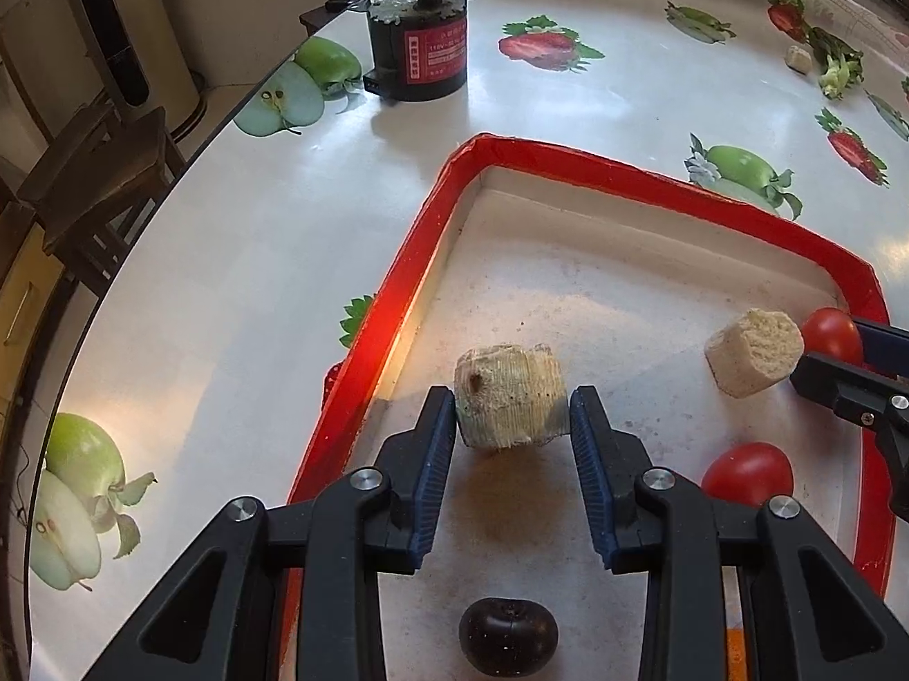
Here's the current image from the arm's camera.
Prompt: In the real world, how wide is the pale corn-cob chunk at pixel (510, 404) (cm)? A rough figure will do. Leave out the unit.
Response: 3

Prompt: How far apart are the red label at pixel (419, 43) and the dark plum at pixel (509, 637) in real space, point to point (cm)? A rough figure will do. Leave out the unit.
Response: 25

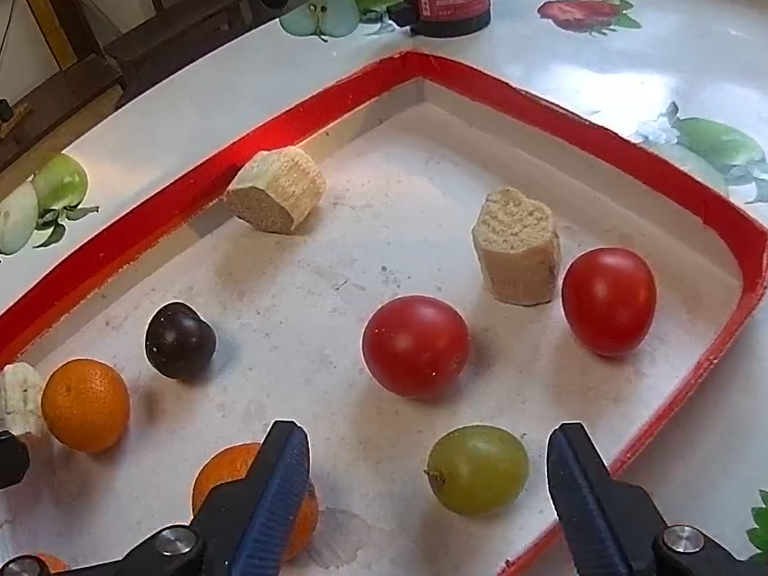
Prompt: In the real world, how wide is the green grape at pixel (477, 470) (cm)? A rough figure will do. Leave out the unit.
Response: 3

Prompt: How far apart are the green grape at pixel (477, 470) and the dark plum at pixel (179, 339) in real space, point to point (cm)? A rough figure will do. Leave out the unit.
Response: 11

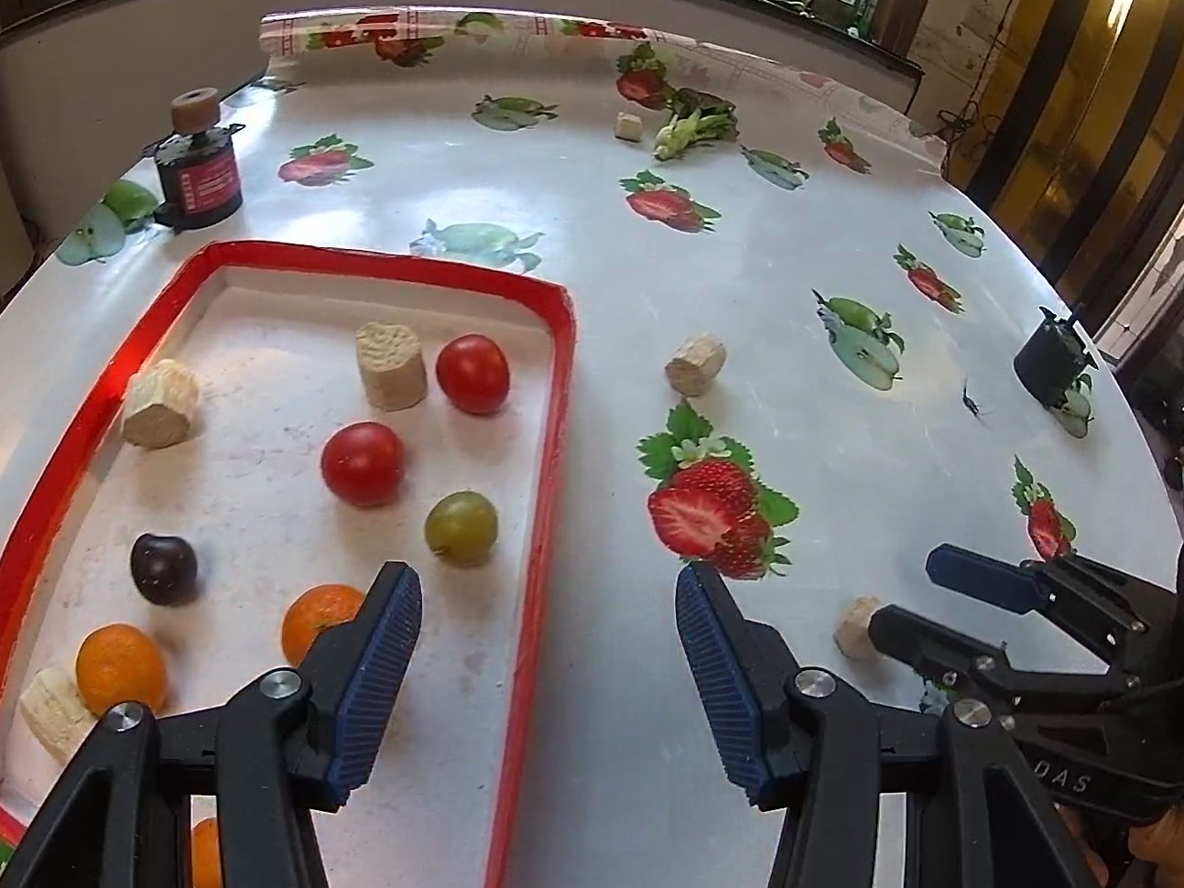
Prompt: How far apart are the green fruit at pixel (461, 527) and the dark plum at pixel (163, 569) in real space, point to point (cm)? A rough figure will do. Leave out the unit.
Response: 11

